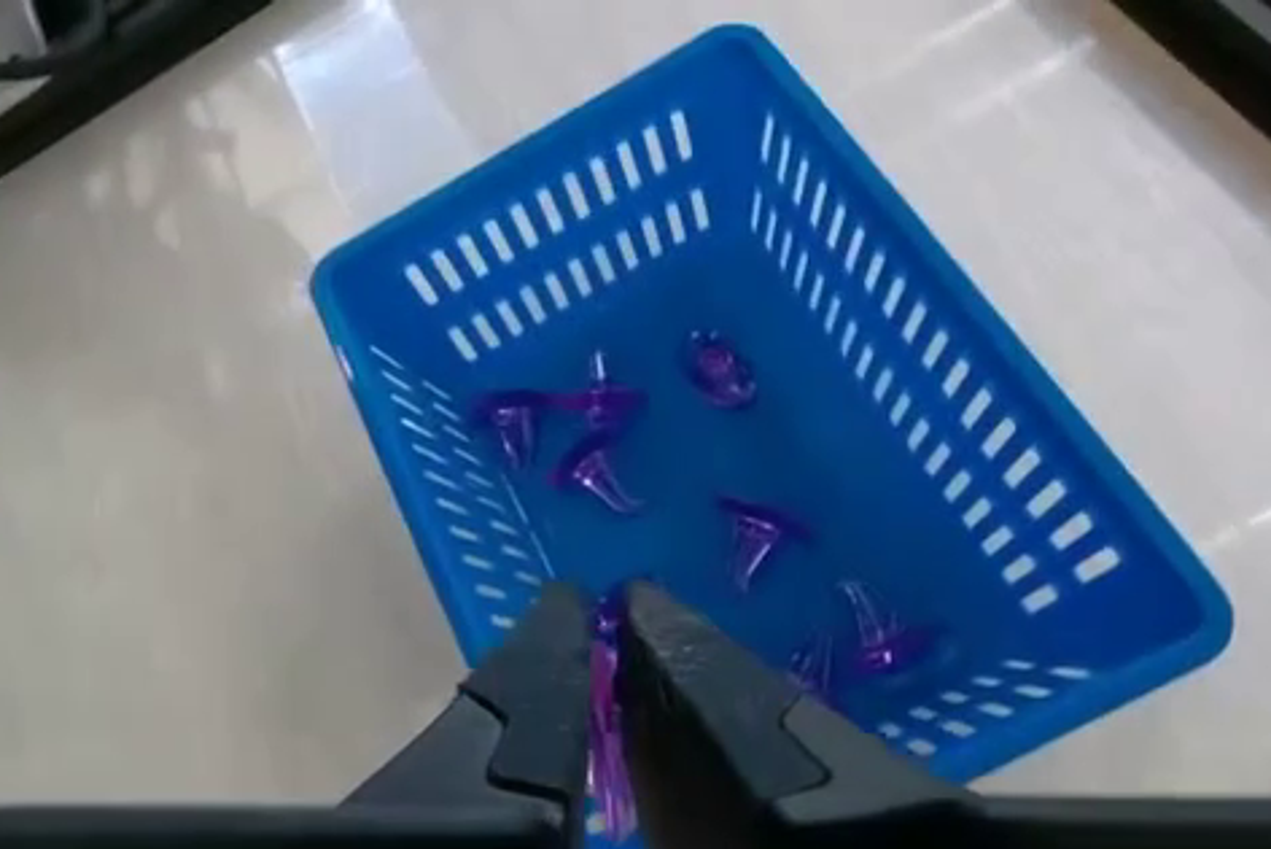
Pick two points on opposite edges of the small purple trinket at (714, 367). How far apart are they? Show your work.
Physical span ~ 2.2 cm
Opposite edges: (690, 343), (749, 402)
Apparent span = sqrt((749 - 690)**2 + (402 - 343)**2) = 83 px
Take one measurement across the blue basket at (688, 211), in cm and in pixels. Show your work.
Physical span ~ 11.4 cm
Opposite edges: (457, 637), (1000, 321)
Apparent span = sqrt((1000 - 457)**2 + (637 - 321)**2) = 628 px
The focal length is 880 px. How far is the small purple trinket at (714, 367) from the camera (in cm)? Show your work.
Distance from the camera = focal length * physical span / apparent span = 880 * 2.2 / 83 = 23.3 cm
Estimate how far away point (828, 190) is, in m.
0.185
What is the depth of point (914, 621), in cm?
19.4
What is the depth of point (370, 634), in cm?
23.1
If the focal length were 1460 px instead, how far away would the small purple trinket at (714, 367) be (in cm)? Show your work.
Distance from the camera = focal length * physical span / apparent span = 1460 * 2.2 / 83 = 38.7 cm
